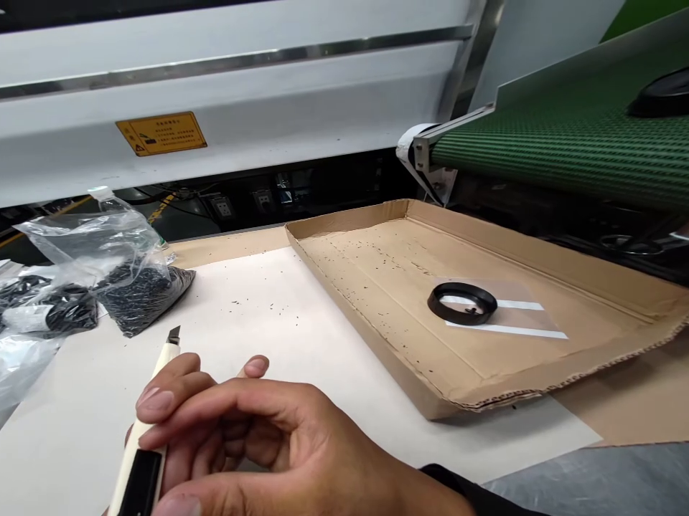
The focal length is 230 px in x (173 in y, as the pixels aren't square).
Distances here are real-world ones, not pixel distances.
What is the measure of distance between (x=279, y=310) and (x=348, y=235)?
0.929 feet

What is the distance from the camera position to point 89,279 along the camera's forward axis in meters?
0.285

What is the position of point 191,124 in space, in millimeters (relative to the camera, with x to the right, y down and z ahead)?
(-297, -349, 385)

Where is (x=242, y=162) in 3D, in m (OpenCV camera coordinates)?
(-0.234, -0.295, 0.481)

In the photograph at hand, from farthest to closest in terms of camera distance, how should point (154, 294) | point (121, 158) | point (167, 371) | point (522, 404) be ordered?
point (121, 158) > point (154, 294) > point (522, 404) > point (167, 371)

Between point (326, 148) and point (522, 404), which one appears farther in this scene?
point (326, 148)

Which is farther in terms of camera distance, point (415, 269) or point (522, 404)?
point (415, 269)

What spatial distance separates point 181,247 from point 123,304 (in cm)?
27.1

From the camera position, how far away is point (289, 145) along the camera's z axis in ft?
1.599

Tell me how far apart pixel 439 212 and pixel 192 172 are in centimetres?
55.9

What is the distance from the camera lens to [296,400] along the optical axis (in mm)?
121

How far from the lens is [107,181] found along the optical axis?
394mm

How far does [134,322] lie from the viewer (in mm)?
288

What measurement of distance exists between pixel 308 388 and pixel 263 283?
29.4cm

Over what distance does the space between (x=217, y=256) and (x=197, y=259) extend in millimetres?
48

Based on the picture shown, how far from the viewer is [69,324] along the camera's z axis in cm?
27.9

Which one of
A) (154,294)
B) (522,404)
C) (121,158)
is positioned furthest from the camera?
(121,158)

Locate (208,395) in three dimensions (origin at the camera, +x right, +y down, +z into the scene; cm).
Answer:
(-7.1, 9.7, 10.7)

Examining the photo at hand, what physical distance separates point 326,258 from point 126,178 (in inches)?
19.93

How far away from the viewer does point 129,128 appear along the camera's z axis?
34.8 cm

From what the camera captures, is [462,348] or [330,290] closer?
[462,348]

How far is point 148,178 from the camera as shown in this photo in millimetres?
425

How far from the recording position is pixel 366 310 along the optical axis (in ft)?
1.122
